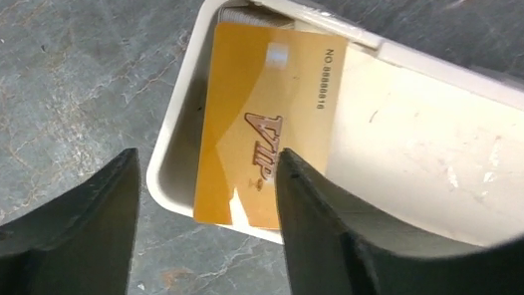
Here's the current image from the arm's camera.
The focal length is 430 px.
Aligning the TCP with the orange-tan credit card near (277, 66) requires a shift to the right.
In the gripper's forward direction, the gap from the tips to the orange-tan credit card measures 0.04 m.
